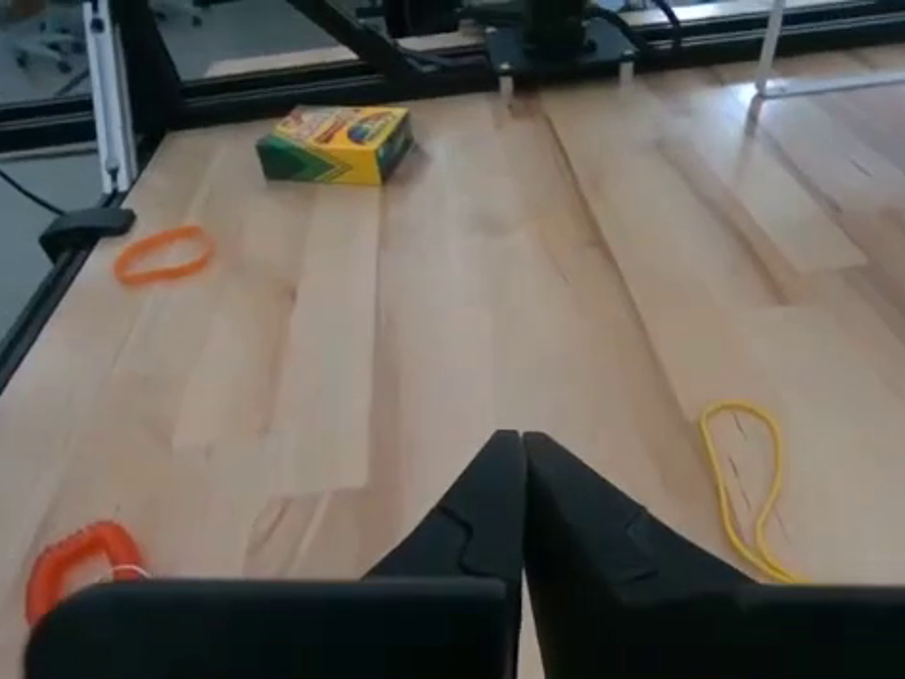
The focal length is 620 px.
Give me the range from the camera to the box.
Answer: About 44.2cm from the camera.
